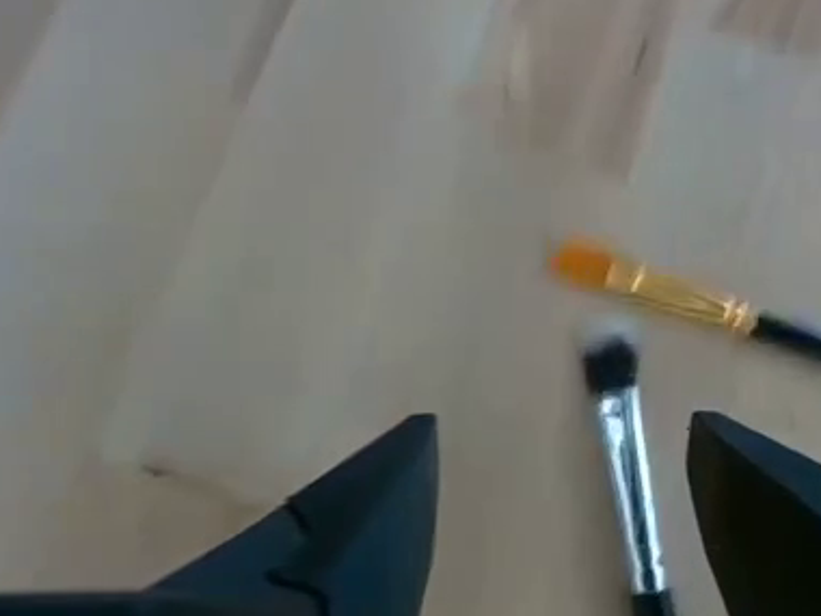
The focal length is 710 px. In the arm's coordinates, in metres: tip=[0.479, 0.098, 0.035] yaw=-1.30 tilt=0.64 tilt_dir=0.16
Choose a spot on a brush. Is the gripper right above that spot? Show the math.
Brush: pixel (599, 271)
Where the gripper would land: (547, 468)
Gap right in the image: about 0.012 m
Gap up in the image: about 0.044 m
Image right, in the arm's axes = (cos(yaw), sin(yaw)) = (cos(-1.30), sin(-1.30)) = (0.267, -0.964)
Image up, in the arm's axes = (-sin(yaw), cos(yaw)) = (0.964, 0.267)
Move = gap right * image right + gap up * image up = 0.012 * (0.267, -0.964) + 0.044 * (0.964, 0.267) = (0.046, 0.000) m
Target = tip + move = (0.479, 0.098) + (0.046, 0.000) = (0.525, 0.098) m
Distance to move = sqrt(0.046^2 + 0.000^2) = 0.046 m
Lined up (within 0.02 m)? 0.046 >= 0.02, so no
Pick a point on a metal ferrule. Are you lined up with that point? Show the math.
Metal ferrule: pixel (618, 403)
Where the gripper would land: (547, 468)
Gap right in the image: about 0.015 m
Gap up in the image: about 0.014 m
Image right, in the arm's axes = (cos(yaw), sin(yaw)) = (cos(-1.30), sin(-1.30)) = (0.267, -0.964)
Image up, in the arm's axes = (-sin(yaw), cos(yaw)) = (0.964, 0.267)
Move = gap right * image right + gap up * image up = 0.015 * (0.267, -0.964) + 0.014 * (0.964, 0.267) = (0.018, -0.011) m
Target = tip + move = (0.479, 0.098) + (0.018, -0.011) = (0.497, 0.087) m
Distance to move = sqrt(0.018^2 + (-0.011)^2) = 0.021 m
Lined up (within 0.02 m)? 0.021 >= 0.02, so no
